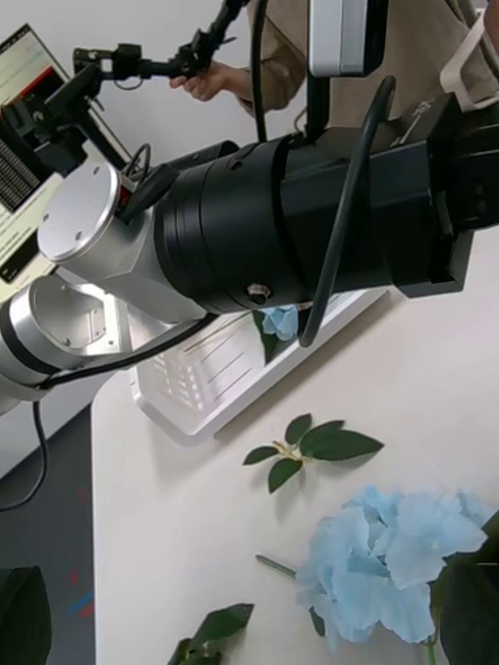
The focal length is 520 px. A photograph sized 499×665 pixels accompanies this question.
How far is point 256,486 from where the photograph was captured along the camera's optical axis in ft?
1.947

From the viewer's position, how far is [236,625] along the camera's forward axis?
48.9cm

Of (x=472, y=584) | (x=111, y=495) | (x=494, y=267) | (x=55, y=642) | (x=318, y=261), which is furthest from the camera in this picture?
(x=55, y=642)

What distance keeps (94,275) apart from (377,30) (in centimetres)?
18.8

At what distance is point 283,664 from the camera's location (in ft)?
1.451

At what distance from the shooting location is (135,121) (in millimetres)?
2069

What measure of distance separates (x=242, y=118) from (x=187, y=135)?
0.246 m

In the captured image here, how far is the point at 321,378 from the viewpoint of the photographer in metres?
0.639

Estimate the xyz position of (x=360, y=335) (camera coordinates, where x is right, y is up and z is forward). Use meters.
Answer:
(0.138, -0.004, 0.645)

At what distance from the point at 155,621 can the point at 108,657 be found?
7.2 centimetres

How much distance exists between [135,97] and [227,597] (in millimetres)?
1977

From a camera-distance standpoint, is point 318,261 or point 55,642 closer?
point 318,261

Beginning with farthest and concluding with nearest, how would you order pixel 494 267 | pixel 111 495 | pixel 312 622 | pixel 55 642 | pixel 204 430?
1. pixel 55 642
2. pixel 111 495
3. pixel 204 430
4. pixel 494 267
5. pixel 312 622

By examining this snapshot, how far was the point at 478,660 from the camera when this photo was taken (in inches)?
3.51

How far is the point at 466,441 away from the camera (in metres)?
0.468

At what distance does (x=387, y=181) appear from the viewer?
19.1cm

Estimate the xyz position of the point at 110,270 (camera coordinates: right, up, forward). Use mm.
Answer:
(-79, 35, 291)

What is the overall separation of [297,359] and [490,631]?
563 millimetres

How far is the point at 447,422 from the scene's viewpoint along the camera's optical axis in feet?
1.617

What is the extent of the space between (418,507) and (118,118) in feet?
6.778

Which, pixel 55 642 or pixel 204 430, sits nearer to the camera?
pixel 204 430

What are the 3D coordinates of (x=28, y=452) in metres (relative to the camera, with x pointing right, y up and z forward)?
(-1.238, -0.671, 2.840)

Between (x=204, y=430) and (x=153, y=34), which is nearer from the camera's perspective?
(x=204, y=430)
